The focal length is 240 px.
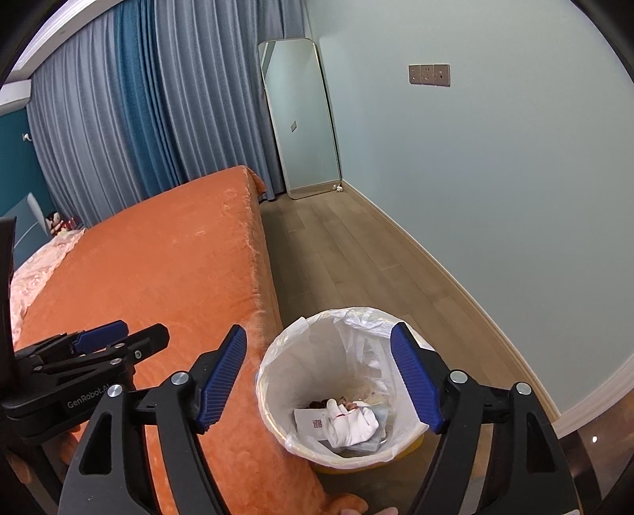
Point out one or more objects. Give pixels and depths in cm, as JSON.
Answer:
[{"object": "pale wall", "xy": [495, 178], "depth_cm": 62.1}, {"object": "white plastic bag", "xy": [357, 321], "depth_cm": 38.9}, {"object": "blue-grey curtains", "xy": [139, 110], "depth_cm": 125.7}]

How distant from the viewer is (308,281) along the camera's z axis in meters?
1.234

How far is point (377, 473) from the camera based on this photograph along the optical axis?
0.526m

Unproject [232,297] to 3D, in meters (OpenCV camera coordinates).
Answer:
(-0.185, 0.067, 0.505)

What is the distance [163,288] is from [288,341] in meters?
0.415

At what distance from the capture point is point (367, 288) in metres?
1.147

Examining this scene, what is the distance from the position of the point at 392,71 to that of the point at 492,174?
718 mm

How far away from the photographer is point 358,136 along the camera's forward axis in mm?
1504

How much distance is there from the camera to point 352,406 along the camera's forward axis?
0.416 metres

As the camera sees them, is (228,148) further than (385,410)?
Yes

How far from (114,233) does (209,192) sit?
0.611m

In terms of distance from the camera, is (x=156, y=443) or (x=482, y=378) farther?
(x=482, y=378)

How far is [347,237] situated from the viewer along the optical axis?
149.6 centimetres

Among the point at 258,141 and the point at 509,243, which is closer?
the point at 509,243

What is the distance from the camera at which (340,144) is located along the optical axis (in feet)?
6.046

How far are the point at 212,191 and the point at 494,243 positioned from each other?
4.128 feet

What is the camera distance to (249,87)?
1.464 metres

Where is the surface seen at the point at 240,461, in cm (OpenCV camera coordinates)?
(-10.6, 26.5, 24.2)
